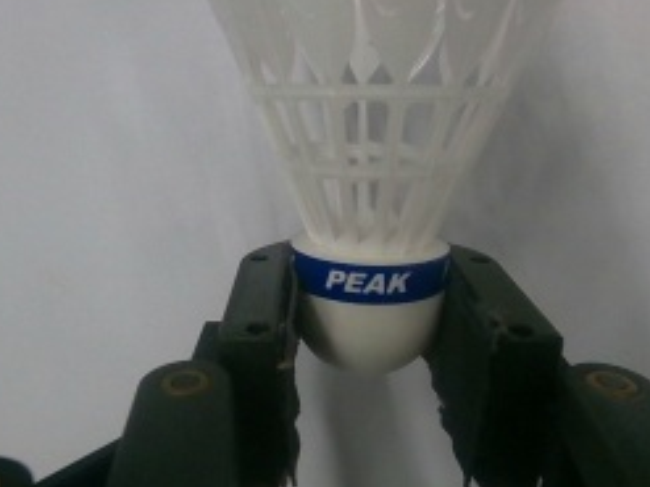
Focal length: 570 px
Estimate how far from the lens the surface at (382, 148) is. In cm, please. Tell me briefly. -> That's 6.8 centimeters.
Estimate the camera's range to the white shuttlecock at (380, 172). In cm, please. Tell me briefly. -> Depth: 6.9 centimeters.
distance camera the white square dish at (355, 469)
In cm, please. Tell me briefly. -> I don't see a white square dish.
